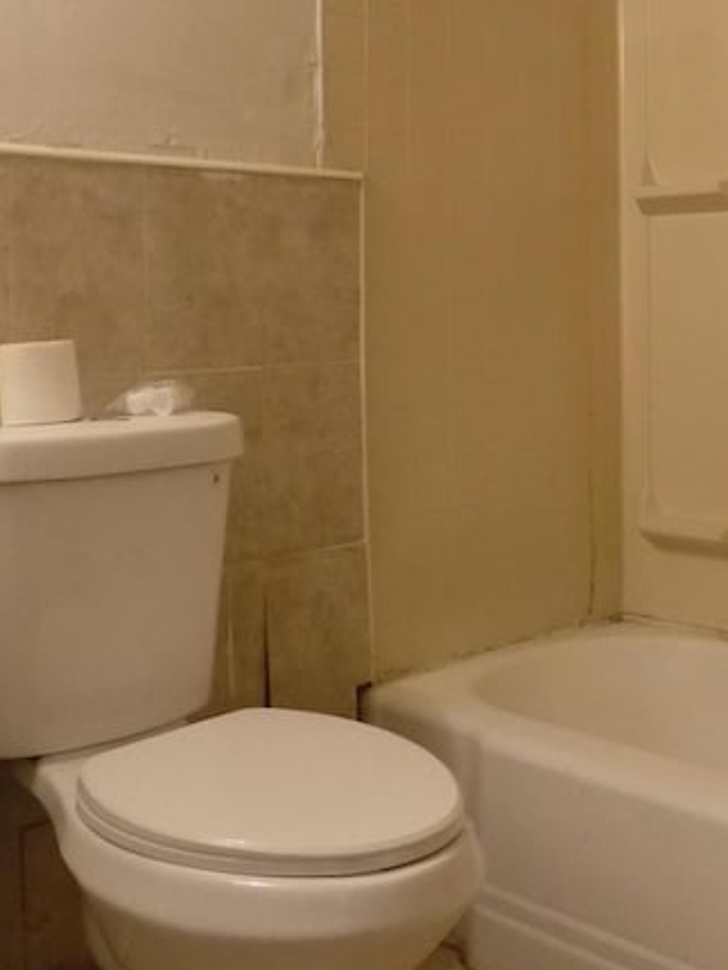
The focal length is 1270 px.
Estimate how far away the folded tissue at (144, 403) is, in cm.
175.8
